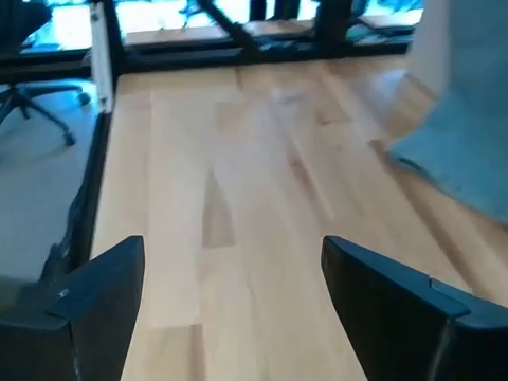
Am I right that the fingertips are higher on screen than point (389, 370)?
Yes.
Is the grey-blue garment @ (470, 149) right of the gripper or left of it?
In this image, the grey-blue garment @ (470, 149) sits on the gripper's right.
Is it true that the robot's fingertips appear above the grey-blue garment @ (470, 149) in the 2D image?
No.
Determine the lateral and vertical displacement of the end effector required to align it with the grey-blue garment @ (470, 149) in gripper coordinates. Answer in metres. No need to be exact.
In the tool frame, pointing the fingers straight at the grey-blue garment @ (470, 149) calls for a shift of 0.27 m to the right and 0.03 m down.
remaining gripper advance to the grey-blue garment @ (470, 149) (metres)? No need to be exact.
For the fingertips to be even with the grey-blue garment @ (470, 149), the arm must advance 0.26 m.
